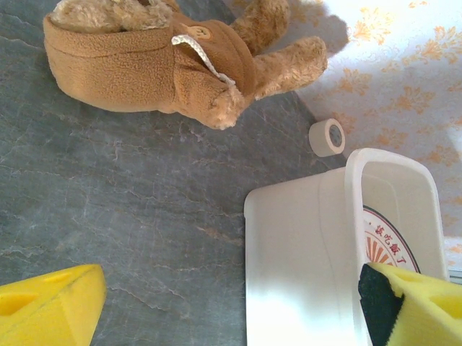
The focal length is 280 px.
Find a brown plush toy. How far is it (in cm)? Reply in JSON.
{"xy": [124, 55], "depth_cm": 23.2}
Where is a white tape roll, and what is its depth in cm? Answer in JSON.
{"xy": [326, 136], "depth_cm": 50.4}
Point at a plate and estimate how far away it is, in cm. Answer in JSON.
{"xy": [387, 248], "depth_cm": 42.6}
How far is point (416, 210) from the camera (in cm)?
39.9
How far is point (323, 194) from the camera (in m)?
0.293
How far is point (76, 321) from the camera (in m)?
0.079
